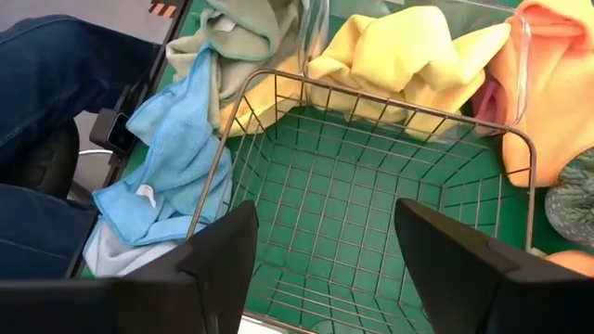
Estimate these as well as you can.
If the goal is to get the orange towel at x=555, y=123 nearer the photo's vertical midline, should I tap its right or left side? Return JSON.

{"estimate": "right"}

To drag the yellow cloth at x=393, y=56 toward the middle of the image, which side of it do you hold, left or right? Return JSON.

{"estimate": "left"}

